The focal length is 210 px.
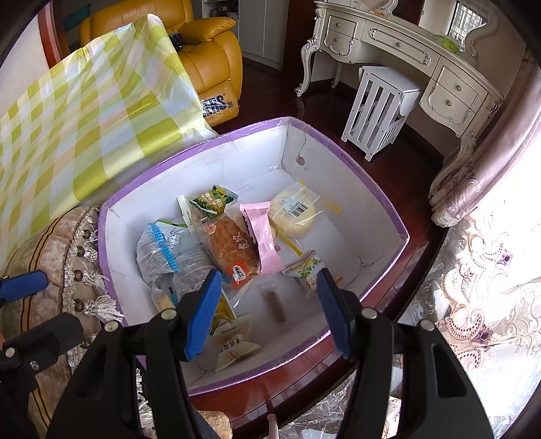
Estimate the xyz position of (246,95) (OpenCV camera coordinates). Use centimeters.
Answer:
(-17.2, -95.1, 134.6)

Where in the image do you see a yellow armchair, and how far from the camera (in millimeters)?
(210, 51), 760 millimeters

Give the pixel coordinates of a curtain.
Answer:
(490, 152)

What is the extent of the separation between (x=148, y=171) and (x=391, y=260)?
301mm

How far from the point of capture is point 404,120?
950mm

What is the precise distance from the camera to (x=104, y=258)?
0.18 meters

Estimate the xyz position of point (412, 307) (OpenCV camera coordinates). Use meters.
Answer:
(0.557, 0.332, 0.627)

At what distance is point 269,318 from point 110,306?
195 mm

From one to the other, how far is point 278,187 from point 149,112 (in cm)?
25.2

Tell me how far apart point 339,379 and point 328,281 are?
781 mm

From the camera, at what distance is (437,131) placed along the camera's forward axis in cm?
102.1

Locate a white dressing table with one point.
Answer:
(406, 44)

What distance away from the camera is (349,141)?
3.709 ft

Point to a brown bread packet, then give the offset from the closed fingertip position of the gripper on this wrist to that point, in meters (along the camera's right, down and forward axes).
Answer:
(233, 250), offset (-0.046, -0.002, 0.127)

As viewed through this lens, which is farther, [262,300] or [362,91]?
[362,91]

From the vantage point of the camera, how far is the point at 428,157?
3.813 ft

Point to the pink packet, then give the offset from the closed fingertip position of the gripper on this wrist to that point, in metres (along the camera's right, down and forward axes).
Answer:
(262,236), offset (-0.009, -0.021, 0.099)

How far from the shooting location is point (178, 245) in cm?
28.2

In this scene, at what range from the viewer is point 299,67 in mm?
1241

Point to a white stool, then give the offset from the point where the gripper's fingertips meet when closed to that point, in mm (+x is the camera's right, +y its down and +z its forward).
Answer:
(379, 105), offset (526, -601, 657)

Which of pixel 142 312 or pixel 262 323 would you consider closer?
pixel 142 312

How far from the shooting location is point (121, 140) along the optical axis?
0.22 meters

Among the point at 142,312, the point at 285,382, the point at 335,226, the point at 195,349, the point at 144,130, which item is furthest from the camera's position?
the point at 285,382
